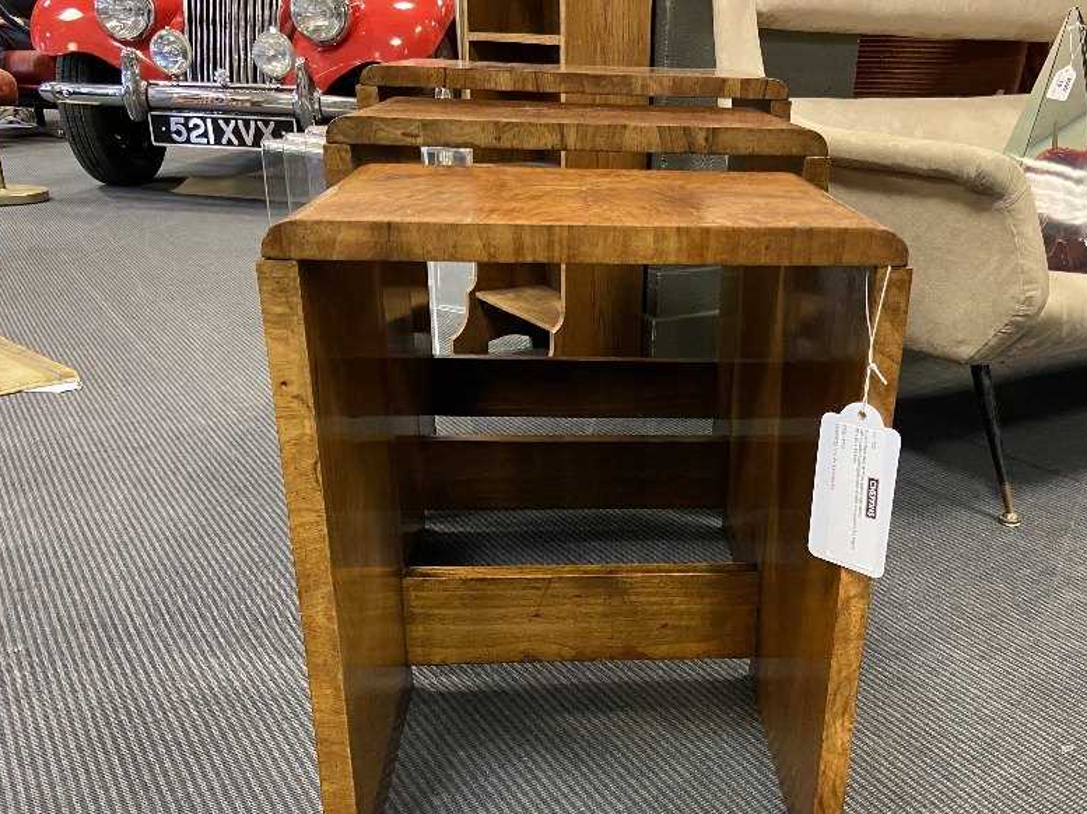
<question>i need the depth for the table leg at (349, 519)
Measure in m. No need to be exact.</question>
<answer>0.92</answer>
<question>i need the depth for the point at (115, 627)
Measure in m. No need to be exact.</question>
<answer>1.25</answer>
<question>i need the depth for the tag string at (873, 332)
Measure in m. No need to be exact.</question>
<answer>0.84</answer>
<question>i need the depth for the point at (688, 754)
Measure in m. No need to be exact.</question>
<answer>1.11</answer>
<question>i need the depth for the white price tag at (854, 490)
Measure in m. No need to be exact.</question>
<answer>0.87</answer>
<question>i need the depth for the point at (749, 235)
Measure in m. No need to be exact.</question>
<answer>0.81</answer>
